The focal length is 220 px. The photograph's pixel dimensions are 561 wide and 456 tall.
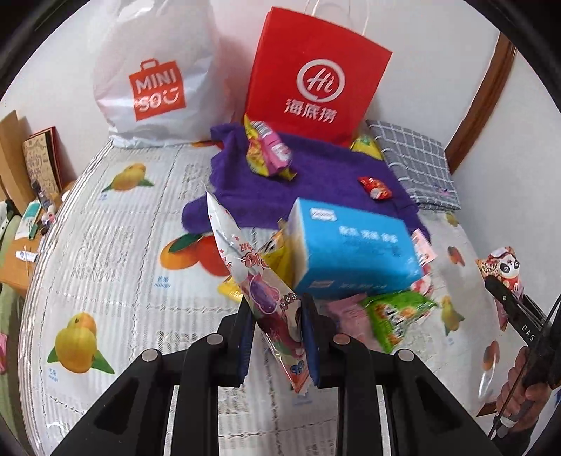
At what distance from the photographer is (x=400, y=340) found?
0.196 m

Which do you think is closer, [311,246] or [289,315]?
[289,315]

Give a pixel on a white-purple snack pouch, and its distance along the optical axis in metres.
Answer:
(259, 291), 0.107 metres

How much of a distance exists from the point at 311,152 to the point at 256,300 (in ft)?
1.174

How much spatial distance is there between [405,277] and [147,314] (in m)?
0.268

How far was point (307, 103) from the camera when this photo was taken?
1.064ft

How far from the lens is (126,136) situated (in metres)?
0.281

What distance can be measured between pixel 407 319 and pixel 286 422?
15.7 cm

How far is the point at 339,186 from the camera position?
1.168ft

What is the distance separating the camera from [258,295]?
106 millimetres

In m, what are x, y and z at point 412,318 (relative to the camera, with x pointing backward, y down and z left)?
(-0.189, 0.080, -0.145)

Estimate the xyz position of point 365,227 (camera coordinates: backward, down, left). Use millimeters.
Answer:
(-219, -17, -96)

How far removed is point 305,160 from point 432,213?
1.105 ft

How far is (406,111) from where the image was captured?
1.444 ft

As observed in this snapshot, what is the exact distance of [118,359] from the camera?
133mm

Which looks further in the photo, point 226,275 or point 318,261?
point 226,275

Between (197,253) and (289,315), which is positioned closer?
(289,315)

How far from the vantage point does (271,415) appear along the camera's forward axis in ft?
0.463
